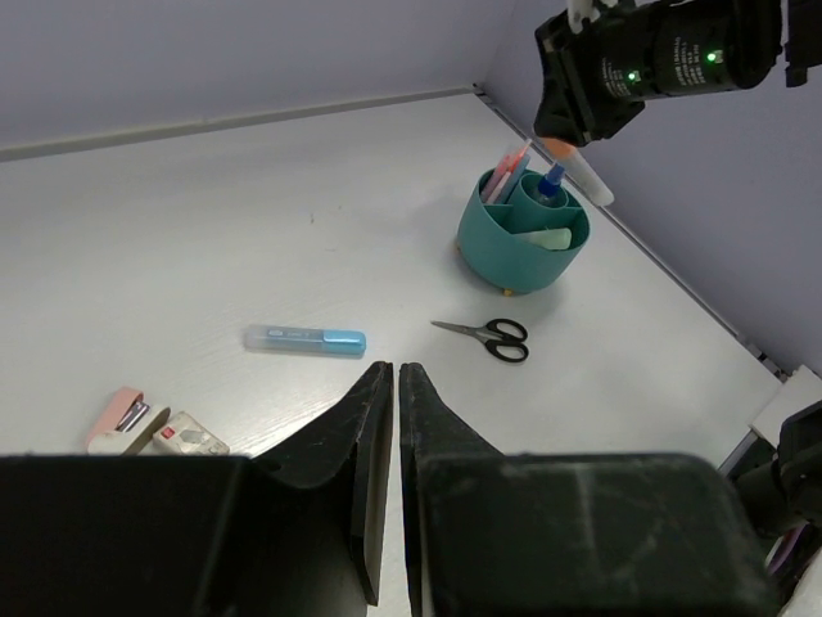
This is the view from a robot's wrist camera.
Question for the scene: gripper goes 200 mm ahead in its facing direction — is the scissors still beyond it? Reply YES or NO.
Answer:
YES.
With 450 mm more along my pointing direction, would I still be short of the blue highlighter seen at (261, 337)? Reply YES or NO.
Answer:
NO.
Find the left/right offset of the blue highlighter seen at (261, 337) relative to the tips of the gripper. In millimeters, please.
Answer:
My estimate is 142 mm left.
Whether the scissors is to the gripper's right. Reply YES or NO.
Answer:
YES.
